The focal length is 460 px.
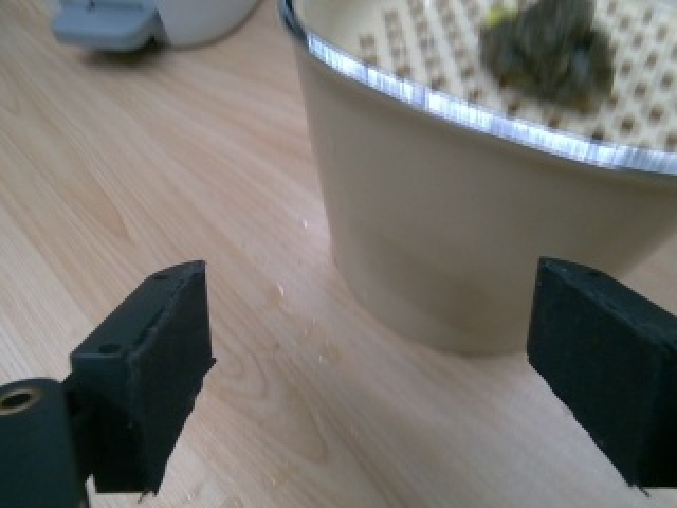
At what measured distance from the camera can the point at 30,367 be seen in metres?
0.206

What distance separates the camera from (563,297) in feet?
0.283

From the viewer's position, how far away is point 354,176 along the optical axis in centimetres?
14.9

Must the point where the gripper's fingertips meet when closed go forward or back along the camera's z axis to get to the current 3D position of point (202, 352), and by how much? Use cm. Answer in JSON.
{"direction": "back", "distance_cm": 2.3}

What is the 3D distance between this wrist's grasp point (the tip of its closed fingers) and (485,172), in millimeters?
41

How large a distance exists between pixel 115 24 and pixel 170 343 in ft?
1.013

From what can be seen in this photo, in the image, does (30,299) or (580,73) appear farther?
(30,299)

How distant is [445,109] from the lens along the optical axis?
106 millimetres

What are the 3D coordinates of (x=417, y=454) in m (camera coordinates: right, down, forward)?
(0.032, 0.081, 0.186)

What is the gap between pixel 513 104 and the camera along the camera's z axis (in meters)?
0.142

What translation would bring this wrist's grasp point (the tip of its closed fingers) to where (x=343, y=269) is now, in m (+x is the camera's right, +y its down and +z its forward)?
(-0.004, 0.001, 0.108)

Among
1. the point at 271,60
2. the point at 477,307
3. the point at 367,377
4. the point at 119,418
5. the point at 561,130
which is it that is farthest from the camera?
the point at 271,60

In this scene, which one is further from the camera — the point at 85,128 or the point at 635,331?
the point at 85,128

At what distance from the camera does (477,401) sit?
0.197 metres

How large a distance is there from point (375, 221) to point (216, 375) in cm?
10.4

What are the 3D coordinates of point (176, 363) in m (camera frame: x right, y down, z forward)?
(-0.028, 0.019, 0.078)

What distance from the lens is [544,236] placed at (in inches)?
5.06

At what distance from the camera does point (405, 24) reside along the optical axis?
0.556ft

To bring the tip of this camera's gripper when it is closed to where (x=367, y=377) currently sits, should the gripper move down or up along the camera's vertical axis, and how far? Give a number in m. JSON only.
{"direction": "down", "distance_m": 0.048}

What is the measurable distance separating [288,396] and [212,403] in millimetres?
33

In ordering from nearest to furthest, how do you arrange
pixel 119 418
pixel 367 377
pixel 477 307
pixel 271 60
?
pixel 119 418
pixel 477 307
pixel 367 377
pixel 271 60

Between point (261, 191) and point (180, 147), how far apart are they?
0.213ft

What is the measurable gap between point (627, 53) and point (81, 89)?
1.059 ft

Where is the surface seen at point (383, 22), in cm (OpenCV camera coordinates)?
(1.7, -8.6, 17.0)

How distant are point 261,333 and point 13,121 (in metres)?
0.234

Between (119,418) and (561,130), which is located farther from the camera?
(561,130)

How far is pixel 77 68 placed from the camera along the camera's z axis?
0.328 m
